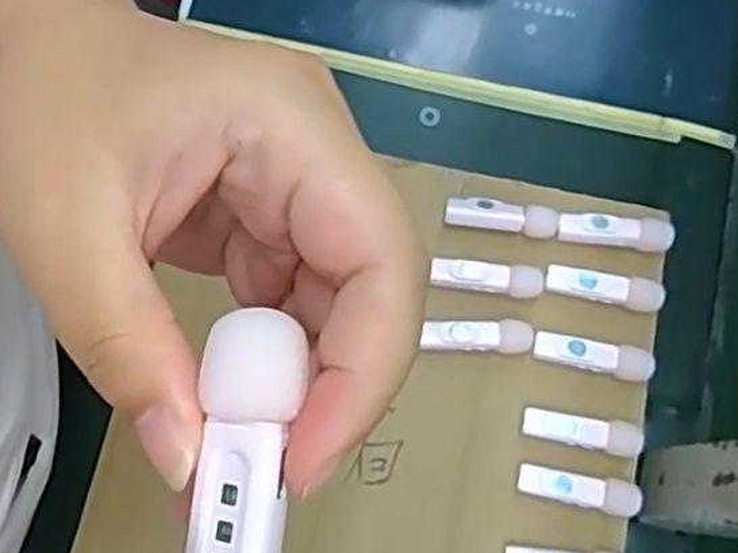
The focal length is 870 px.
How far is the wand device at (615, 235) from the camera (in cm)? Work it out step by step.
Edge pixels: (557, 225), (675, 237)
Real size: about 7.0 cm
Apparent size = sqrt((675 - 557)^2 + (237 - 225)^2) = 119 px
Depth = focal length * real size / apparent size = 870 * 7.0 / 119 = 51.2 cm
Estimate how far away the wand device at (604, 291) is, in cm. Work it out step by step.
Edge pixels: (545, 275), (664, 299)
Real size: about 7.0 cm
Apparent size = sqrt((664 - 545)^2 + (299 - 275)^2) = 121 px
Depth = focal length * real size / apparent size = 870 * 7.0 / 121 = 50.3 cm
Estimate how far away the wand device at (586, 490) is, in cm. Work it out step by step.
Edge pixels: (517, 474), (640, 505)
Real size: about 6.9 cm
Apparent size = sqrt((640 - 517)^2 + (505 - 474)^2) = 127 px
Depth = focal length * real size / apparent size = 870 * 6.9 / 127 = 47.3 cm
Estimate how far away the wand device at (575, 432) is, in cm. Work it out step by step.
Edge pixels: (521, 422), (643, 443)
Real size: about 6.9 cm
Apparent size = sqrt((643 - 521)^2 + (443 - 422)^2) = 124 px
Depth = focal length * real size / apparent size = 870 * 6.9 / 124 = 48.4 cm
